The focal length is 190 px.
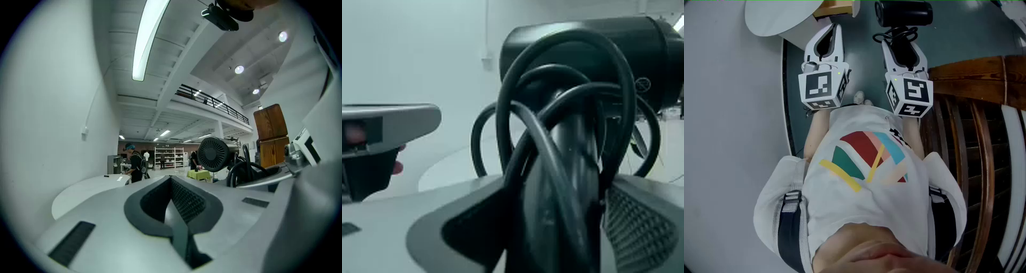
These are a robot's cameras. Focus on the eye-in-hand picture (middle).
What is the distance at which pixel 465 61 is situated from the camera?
42.79 inches

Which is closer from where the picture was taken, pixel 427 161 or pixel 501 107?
pixel 501 107

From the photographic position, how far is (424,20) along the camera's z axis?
81.9 centimetres

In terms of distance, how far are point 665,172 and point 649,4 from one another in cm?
287.0

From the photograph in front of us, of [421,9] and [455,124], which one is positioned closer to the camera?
[421,9]

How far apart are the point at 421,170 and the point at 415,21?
70.0cm

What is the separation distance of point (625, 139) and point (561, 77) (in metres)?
0.051

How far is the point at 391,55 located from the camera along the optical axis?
73.9 centimetres

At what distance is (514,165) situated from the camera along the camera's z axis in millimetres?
108

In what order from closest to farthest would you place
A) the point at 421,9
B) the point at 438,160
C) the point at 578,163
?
the point at 578,163, the point at 421,9, the point at 438,160

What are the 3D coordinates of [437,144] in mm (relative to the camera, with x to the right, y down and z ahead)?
(-388, 52, 1020)

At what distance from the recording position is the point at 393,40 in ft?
2.396

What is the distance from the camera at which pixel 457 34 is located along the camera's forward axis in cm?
100.4

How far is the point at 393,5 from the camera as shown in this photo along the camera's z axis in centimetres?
68.0

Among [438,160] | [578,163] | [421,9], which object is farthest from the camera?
[438,160]

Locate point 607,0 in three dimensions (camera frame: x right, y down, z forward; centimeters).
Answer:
(153.6, -221.7, 239.2)

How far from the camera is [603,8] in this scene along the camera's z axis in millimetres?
2707

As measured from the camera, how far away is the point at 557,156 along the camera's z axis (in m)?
0.090

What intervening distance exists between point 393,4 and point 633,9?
378.8 cm

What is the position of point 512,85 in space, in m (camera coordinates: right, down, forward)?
(-0.001, -0.028, 0.105)

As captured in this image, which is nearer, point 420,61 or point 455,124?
point 420,61

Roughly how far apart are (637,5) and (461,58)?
3340 millimetres

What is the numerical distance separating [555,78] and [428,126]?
132 mm
